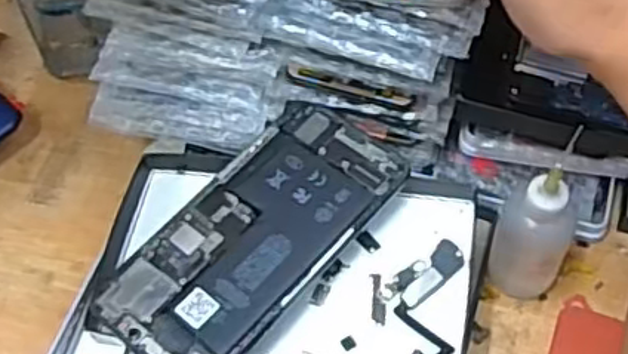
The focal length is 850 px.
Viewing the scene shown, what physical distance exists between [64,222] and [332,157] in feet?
0.54

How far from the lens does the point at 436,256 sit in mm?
412

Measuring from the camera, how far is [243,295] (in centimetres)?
39.2

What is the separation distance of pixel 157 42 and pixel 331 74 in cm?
9.3

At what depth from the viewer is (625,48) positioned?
331 millimetres

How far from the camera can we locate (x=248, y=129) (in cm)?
45.0

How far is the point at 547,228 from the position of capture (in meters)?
0.41

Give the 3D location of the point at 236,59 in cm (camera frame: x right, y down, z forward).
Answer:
(-4.0, -6.1, 43.7)

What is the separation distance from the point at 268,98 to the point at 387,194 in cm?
8.7

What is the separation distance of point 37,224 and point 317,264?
0.591ft

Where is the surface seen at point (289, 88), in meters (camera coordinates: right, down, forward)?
(-0.013, -0.047, 0.449)

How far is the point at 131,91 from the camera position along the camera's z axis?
45.4 centimetres

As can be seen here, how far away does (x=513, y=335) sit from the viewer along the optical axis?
444 millimetres

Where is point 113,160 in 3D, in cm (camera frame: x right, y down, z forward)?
(-11.9, -1.0, 50.3)

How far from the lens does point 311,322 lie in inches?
15.85

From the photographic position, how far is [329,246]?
40.2 cm

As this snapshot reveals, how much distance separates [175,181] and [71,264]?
76mm
